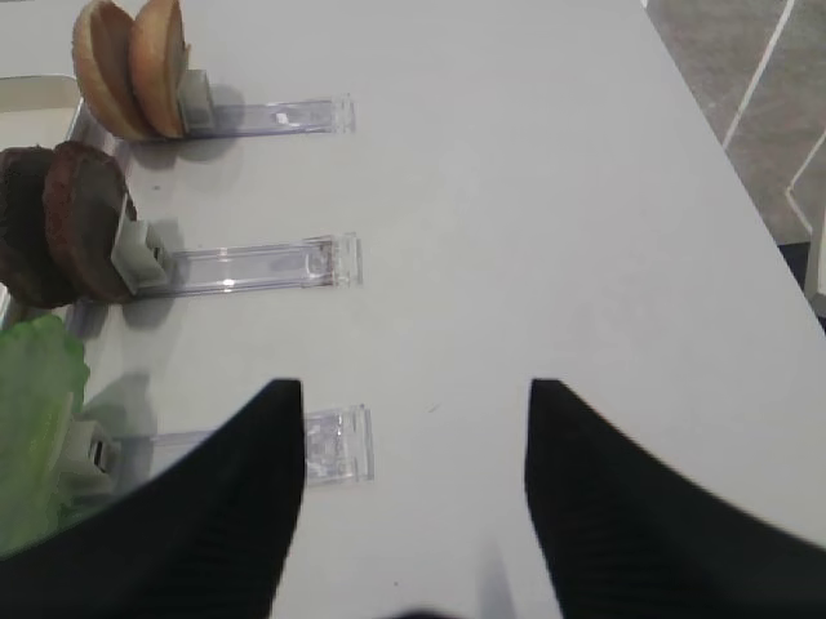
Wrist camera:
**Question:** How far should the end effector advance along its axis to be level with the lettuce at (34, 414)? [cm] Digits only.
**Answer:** 12.3

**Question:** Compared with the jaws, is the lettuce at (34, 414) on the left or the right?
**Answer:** left

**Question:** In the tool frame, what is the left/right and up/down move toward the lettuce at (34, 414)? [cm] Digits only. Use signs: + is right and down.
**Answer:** (-15.8, 7.7)

